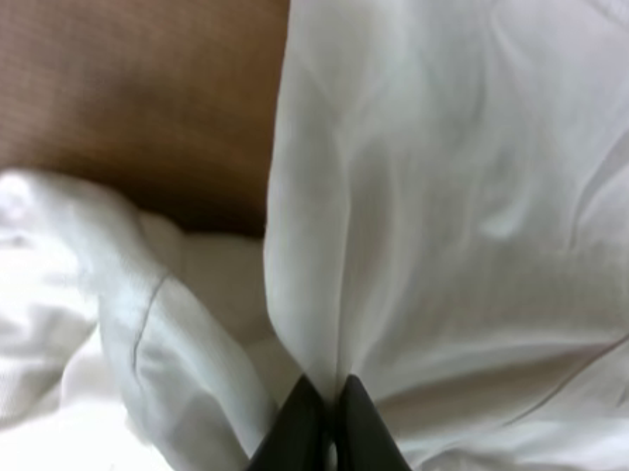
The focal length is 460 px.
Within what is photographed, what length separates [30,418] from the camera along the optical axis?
132 mm

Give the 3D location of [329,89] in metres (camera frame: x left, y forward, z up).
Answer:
(-0.004, 0.124, 0.040)

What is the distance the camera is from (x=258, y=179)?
0.133 metres

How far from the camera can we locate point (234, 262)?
13.5 centimetres

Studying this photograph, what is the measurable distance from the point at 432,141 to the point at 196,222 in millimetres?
75

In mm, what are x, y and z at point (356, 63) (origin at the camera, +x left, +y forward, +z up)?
(-11, 123, 46)

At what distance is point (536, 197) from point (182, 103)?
11.8cm

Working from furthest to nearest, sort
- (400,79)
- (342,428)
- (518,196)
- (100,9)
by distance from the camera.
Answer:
(518,196) > (400,79) > (100,9) > (342,428)

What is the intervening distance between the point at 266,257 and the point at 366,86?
5.7 cm

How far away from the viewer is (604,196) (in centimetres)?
15.7

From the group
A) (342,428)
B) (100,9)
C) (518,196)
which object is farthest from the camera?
(518,196)

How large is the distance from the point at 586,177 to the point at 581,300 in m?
0.053

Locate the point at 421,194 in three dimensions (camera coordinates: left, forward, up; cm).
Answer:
(-3.4, 14.5, 1.3)

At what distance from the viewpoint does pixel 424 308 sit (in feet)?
0.519

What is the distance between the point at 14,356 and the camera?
0.124 metres

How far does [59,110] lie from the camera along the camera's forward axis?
115mm

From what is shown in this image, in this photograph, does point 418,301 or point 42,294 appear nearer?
point 42,294

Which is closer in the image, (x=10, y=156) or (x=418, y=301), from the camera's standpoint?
(x=10, y=156)

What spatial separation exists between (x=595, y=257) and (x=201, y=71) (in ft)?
0.508

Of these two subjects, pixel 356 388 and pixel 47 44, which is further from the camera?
pixel 47 44

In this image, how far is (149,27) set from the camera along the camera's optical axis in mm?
109

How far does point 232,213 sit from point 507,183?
3.53 inches

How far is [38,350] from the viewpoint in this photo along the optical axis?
0.411ft
